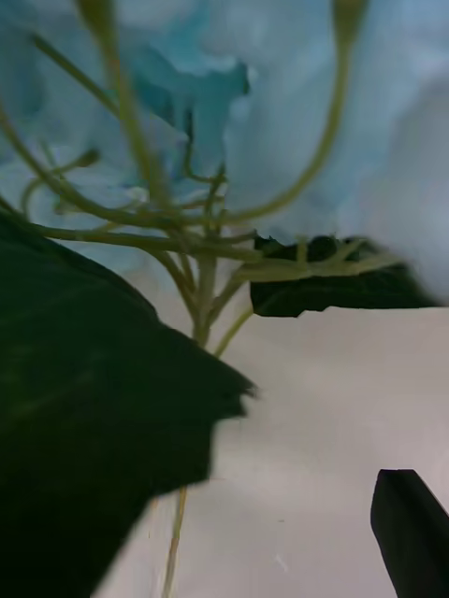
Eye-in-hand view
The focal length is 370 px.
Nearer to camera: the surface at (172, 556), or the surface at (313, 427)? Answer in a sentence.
The surface at (313, 427) is closest.
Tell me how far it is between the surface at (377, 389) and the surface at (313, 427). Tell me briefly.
roughly 0.031 metres
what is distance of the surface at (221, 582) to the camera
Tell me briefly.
Maybe 0.181 metres.
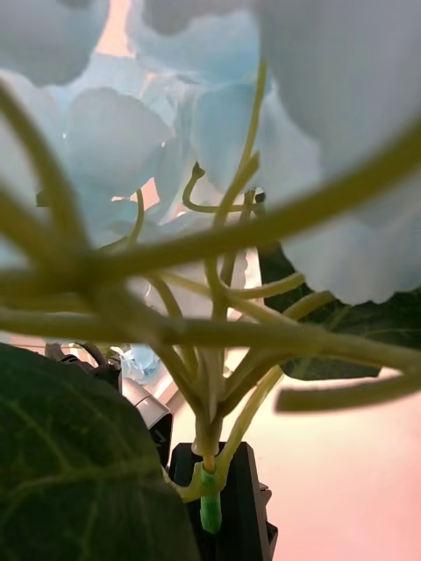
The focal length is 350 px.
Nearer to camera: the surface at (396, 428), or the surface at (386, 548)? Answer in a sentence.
The surface at (386, 548) is closest.
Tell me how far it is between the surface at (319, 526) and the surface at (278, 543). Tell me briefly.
roughly 0.047 metres
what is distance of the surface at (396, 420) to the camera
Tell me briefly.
Maybe 0.343 metres.
